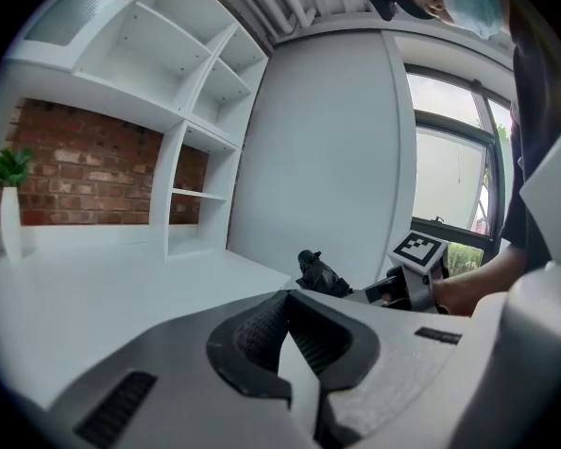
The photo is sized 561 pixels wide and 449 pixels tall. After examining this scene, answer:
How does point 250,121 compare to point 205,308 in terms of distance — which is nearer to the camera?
point 205,308

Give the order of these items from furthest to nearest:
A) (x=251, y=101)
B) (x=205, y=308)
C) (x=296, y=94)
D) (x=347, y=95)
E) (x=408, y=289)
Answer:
(x=296, y=94), (x=347, y=95), (x=251, y=101), (x=205, y=308), (x=408, y=289)

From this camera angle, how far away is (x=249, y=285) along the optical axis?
17.16 inches

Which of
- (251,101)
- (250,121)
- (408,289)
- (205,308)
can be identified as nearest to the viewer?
(408,289)

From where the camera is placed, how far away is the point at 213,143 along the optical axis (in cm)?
56.3

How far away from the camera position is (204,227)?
28.99 inches

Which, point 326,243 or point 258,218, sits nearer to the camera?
point 326,243

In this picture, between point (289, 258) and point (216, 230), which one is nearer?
point (216, 230)

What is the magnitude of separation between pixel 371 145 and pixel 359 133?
3.95 inches

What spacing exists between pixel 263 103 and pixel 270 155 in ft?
1.692

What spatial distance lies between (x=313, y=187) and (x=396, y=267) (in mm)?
713

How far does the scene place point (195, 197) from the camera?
79.0cm

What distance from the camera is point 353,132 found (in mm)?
686

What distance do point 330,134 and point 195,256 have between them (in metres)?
0.960

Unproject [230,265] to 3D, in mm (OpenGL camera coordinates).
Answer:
(-197, -162, -544)

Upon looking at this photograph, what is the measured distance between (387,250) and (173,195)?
3.857ft

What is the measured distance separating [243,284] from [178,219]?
588 millimetres

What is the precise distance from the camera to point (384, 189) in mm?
637

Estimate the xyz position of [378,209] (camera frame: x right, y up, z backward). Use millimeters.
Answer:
(512, 78, -658)

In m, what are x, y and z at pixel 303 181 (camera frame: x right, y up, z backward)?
(0.140, 0.264, -0.837)

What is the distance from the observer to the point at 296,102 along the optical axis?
0.834 m

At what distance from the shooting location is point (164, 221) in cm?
42.0

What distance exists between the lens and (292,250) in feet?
2.902
